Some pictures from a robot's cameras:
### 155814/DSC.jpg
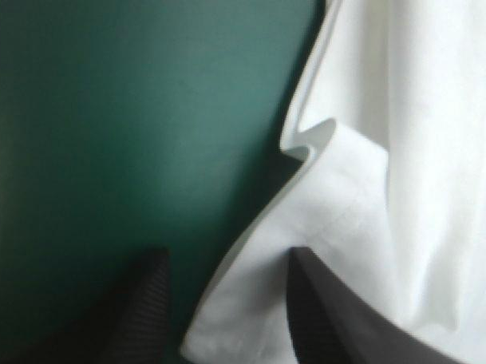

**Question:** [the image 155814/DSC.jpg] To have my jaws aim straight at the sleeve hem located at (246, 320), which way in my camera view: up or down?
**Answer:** down

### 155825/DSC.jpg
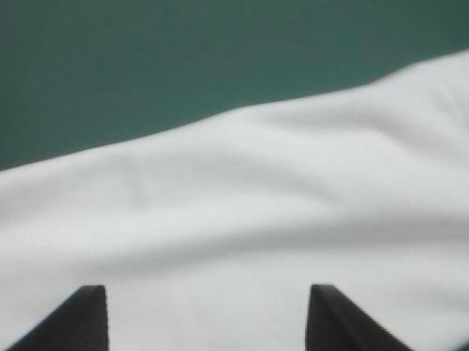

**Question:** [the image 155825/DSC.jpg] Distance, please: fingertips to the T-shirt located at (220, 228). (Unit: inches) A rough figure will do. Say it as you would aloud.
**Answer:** five inches

